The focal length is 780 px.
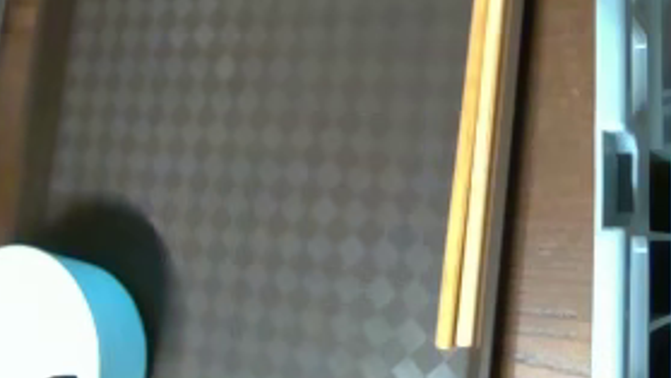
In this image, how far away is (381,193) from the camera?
0.377 meters

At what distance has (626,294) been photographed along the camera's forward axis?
0.739ft

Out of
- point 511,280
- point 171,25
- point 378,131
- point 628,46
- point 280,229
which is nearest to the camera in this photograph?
point 628,46

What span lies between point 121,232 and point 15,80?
0.443 ft

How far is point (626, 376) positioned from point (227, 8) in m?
0.297

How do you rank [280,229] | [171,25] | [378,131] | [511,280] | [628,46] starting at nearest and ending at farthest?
[628,46], [511,280], [378,131], [280,229], [171,25]

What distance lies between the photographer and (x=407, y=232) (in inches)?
14.47

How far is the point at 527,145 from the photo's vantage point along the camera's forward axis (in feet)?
1.121

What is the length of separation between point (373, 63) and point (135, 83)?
0.153 metres

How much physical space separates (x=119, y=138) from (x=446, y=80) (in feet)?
0.663

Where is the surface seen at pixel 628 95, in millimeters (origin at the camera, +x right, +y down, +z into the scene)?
(90, -29, 229)

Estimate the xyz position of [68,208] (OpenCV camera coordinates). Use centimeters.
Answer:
(-15.2, 1.0, 48.1)

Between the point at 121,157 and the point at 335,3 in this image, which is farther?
the point at 121,157

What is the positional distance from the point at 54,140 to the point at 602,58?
0.360 meters

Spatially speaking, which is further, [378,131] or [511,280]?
[378,131]

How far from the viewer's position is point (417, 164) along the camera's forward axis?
0.368 metres

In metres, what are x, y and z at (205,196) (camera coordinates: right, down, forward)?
(-0.067, 0.003, 0.431)

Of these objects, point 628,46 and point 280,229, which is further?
point 280,229

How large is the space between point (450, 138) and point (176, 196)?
0.532 ft

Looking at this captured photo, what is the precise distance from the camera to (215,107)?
432 mm

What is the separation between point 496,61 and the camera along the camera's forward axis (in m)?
0.347

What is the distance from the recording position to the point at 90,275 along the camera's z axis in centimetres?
41.9

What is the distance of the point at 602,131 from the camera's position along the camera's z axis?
22.8cm
